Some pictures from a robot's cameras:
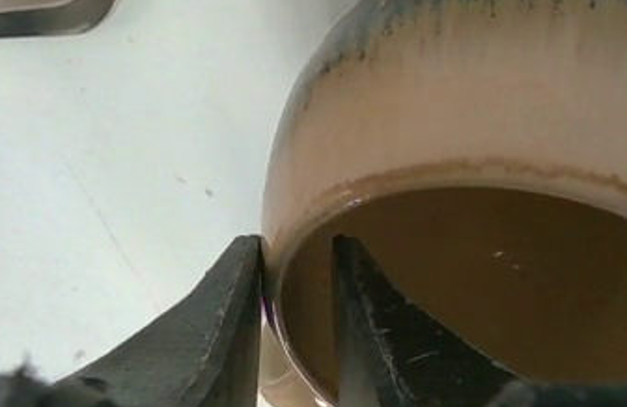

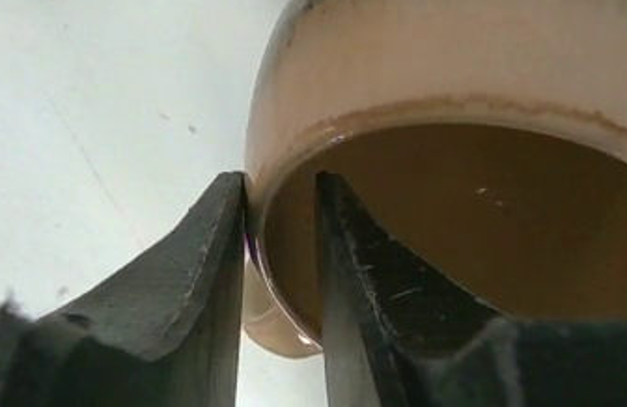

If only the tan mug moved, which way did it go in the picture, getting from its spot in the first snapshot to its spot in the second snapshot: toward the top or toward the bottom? toward the top
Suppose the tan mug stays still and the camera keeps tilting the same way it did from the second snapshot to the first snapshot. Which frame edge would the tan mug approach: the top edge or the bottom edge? the bottom edge
